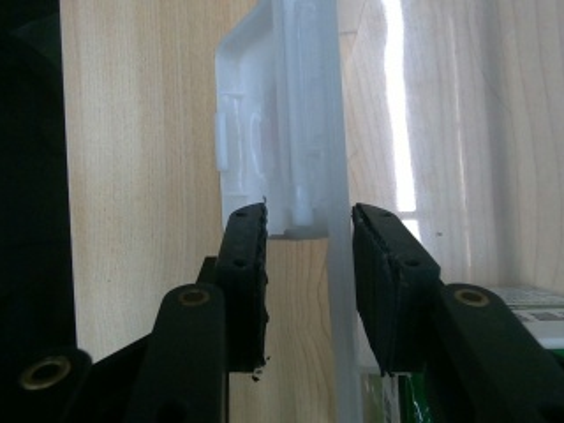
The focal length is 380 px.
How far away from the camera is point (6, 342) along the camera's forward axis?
0.739ft

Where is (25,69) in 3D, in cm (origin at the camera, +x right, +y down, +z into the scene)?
(-17.9, -9.9, 26.3)

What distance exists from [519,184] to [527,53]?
6.0 cm

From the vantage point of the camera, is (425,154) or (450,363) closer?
(450,363)

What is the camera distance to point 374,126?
0.178 m

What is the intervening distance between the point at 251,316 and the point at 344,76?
0.136 metres

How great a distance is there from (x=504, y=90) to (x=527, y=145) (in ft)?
0.088

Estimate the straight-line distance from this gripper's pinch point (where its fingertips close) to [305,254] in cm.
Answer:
6.6

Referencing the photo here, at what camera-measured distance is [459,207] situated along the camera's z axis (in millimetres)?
173

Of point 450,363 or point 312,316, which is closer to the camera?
point 450,363

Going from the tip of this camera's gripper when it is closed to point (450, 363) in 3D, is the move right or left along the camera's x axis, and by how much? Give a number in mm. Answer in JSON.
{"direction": "right", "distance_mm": 20}

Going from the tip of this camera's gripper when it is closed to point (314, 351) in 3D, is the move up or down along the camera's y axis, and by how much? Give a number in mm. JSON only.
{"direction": "down", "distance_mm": 56}

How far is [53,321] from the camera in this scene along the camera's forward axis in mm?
229

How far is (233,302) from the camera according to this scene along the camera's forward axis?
0.078 metres

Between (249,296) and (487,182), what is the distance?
14.1 centimetres

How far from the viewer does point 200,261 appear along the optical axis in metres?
0.182

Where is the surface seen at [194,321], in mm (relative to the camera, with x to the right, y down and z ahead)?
(-15, 19, 64)

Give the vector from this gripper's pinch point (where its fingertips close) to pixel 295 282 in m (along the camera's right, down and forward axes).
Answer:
(-0.001, 0.025, 0.065)

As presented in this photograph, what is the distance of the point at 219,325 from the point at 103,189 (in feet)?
0.488

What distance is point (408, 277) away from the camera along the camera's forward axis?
7.3 centimetres

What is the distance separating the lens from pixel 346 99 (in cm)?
17.9

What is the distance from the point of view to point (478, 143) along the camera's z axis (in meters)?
0.174

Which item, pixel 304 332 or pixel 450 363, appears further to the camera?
pixel 304 332

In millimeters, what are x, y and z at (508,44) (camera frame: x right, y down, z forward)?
(103, -76, 174)

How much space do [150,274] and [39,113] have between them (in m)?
0.146
